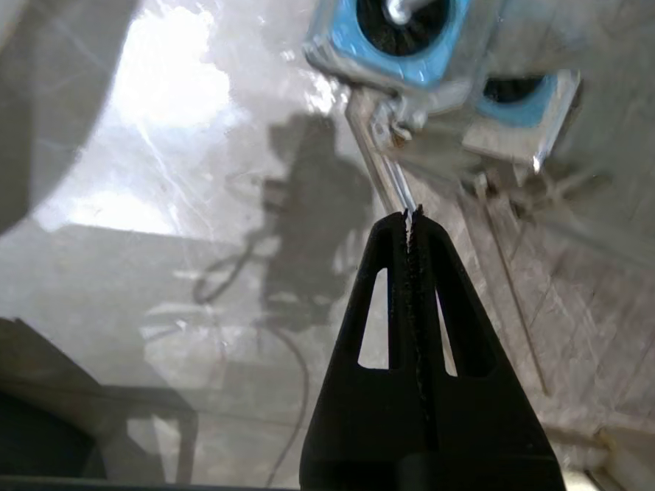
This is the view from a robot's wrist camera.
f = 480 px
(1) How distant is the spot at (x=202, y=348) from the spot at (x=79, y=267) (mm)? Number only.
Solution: 170
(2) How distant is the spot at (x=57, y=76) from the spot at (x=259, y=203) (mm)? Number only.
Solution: 236
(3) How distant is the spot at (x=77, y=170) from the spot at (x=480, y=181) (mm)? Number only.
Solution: 420
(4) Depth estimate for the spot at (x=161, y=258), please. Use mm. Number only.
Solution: 566
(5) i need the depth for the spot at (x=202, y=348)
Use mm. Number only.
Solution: 609
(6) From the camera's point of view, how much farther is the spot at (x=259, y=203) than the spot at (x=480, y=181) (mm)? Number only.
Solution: 240
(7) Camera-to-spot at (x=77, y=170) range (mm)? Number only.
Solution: 519
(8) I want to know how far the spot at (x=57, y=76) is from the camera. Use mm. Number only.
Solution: 487
